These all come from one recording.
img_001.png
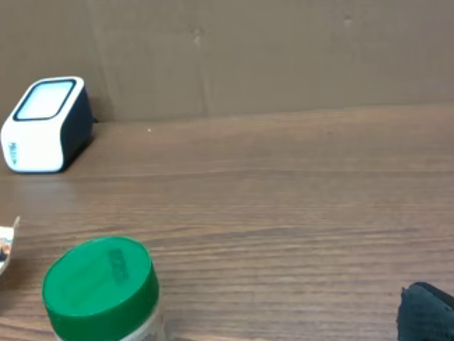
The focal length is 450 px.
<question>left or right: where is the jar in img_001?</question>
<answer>left</answer>
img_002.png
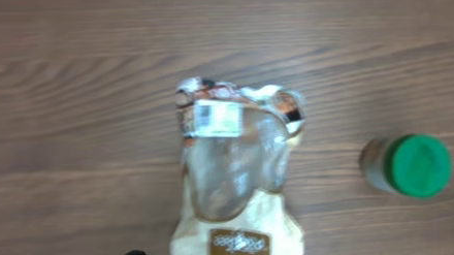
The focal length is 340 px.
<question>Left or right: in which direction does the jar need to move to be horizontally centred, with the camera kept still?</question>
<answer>left</answer>
